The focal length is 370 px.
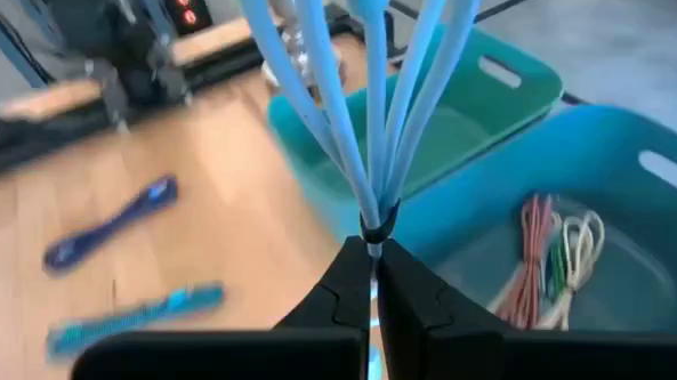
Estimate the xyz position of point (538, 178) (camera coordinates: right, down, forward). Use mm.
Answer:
(205, -12, 379)

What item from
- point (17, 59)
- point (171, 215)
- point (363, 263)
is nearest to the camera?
point (363, 263)

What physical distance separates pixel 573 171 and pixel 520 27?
7.187 feet

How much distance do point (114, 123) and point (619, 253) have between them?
66.2 centimetres

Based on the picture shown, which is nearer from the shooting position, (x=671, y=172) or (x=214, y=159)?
(x=671, y=172)

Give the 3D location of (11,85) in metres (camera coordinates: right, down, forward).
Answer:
(-1.810, -0.582, 2.037)

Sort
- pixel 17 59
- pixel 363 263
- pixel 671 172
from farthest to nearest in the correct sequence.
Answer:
pixel 17 59, pixel 671 172, pixel 363 263

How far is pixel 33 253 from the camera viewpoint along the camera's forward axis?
1.396 ft

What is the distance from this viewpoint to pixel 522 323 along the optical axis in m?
0.319

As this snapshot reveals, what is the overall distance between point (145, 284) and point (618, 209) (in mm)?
490

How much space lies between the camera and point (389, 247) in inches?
3.86

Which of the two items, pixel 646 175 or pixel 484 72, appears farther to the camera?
pixel 484 72

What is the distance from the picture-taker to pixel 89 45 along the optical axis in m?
0.476

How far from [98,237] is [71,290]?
62 millimetres

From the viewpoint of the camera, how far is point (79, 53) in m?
0.483

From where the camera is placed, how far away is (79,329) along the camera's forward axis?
1.158 feet

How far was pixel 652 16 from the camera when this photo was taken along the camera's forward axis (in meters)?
2.135

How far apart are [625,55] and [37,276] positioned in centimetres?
252.9

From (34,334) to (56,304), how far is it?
0.032 m

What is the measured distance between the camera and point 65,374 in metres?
0.337

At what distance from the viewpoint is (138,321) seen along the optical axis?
35.7cm

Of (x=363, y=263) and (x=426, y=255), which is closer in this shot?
(x=363, y=263)

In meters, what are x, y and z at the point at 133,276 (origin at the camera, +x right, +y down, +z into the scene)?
(-0.221, 0.093, 0.396)
